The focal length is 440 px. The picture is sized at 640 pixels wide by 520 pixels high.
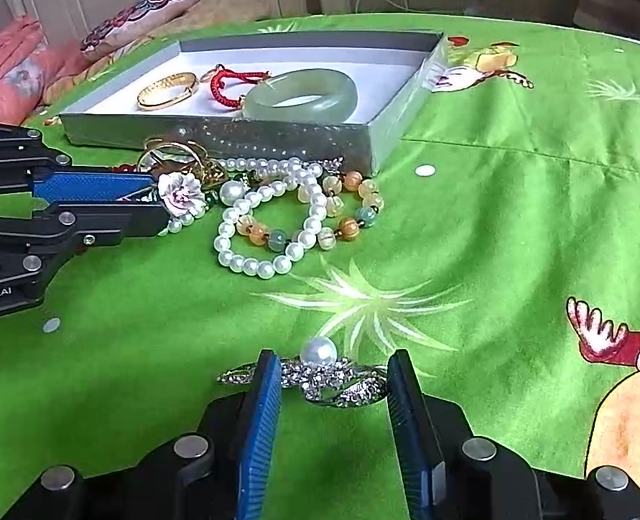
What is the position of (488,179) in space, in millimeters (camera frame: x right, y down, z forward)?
(86, -41, 214)

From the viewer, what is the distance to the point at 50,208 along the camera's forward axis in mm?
154

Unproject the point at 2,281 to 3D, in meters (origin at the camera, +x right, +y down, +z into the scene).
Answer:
(-0.108, 0.007, 0.122)

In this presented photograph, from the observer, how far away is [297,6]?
1.11m

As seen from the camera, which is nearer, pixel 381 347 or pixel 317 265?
pixel 381 347

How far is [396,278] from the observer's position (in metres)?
0.18

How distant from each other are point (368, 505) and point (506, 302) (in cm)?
9.0

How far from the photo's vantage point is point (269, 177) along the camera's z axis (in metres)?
0.23

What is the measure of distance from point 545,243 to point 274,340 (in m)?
0.12

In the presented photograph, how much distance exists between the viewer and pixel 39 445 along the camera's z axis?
14.2 cm

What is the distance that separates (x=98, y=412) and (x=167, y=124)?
18.9 cm

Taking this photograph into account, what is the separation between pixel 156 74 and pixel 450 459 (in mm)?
452

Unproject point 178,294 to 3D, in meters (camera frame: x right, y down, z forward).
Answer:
(-0.064, 0.015, 0.192)

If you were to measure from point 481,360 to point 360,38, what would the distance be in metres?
0.30

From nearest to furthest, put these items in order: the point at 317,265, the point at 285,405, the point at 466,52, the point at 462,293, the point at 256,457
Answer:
the point at 256,457 < the point at 285,405 < the point at 462,293 < the point at 317,265 < the point at 466,52

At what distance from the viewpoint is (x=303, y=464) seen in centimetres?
12.8

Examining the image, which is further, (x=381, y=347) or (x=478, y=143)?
(x=478, y=143)

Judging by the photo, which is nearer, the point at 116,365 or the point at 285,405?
the point at 285,405

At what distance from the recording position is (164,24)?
0.97 meters

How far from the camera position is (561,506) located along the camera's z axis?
0.207 ft

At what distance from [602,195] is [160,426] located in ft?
0.74

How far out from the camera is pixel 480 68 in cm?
32.0

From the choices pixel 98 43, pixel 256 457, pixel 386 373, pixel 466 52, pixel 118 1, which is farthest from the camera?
pixel 118 1
